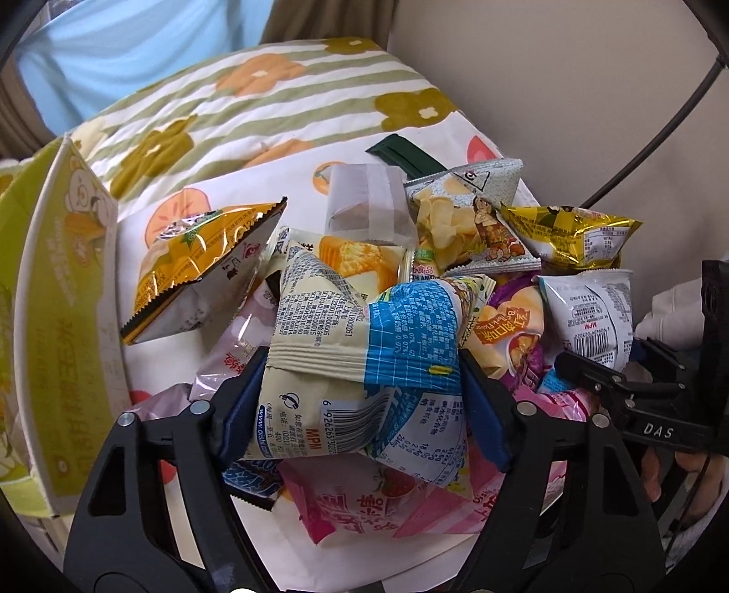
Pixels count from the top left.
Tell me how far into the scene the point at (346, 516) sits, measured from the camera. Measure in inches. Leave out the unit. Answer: 4.3
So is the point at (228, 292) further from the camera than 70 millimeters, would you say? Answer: yes
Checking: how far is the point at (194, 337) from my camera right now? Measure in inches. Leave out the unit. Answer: 6.7
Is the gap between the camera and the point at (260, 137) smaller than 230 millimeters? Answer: no
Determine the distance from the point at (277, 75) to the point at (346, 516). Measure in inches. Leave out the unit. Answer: 37.8
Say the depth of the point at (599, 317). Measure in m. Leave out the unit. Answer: 0.124
